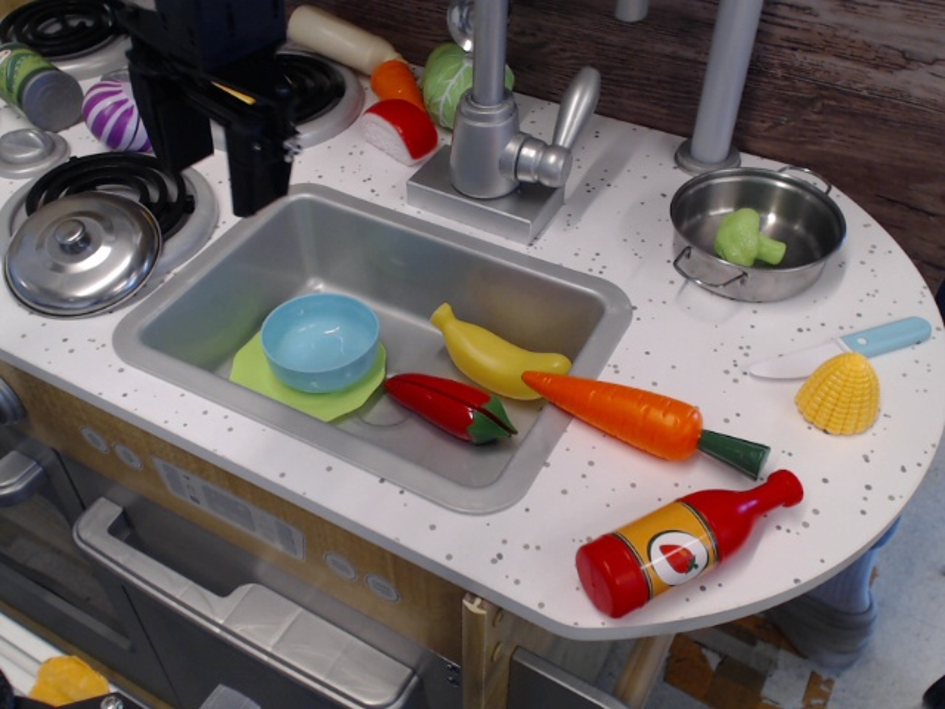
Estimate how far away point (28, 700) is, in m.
0.261
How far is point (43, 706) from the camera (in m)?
0.259
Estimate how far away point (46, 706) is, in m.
0.259
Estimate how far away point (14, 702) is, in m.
0.260
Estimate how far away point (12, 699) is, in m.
0.261
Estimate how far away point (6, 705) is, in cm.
26.0
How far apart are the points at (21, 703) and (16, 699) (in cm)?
0.2
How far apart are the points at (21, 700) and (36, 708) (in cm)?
0.5
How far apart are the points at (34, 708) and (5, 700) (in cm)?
1.0
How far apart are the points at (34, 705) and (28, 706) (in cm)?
0.2
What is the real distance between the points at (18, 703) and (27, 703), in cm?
0.3
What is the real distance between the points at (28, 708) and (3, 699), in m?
0.009
